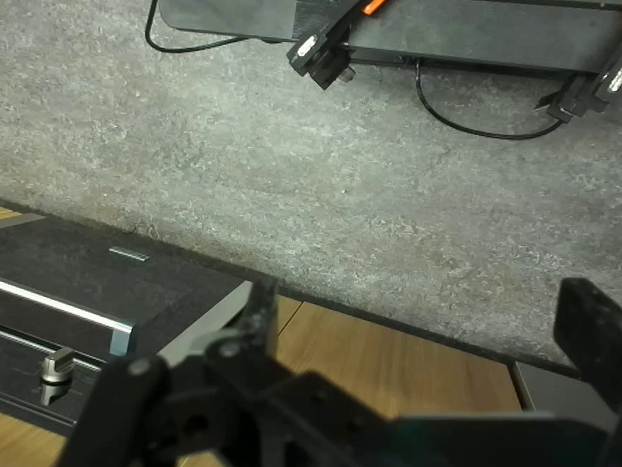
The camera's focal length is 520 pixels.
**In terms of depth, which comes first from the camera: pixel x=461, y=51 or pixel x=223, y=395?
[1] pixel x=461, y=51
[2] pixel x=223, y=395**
[2] pixel x=223, y=395

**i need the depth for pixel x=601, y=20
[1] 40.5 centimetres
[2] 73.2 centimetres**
[1] 40.5 centimetres

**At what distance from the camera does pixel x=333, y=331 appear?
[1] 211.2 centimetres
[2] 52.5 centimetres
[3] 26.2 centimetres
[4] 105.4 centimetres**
[4] 105.4 centimetres

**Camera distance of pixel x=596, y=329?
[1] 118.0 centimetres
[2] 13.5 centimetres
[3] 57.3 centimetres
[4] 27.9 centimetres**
[2] 13.5 centimetres

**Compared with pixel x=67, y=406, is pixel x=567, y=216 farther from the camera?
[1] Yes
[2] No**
[1] Yes

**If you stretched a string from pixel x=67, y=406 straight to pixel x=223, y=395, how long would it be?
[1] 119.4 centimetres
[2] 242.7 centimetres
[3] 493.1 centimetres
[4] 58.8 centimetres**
[4] 58.8 centimetres

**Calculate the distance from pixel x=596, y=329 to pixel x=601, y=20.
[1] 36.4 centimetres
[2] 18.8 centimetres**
[1] 36.4 centimetres

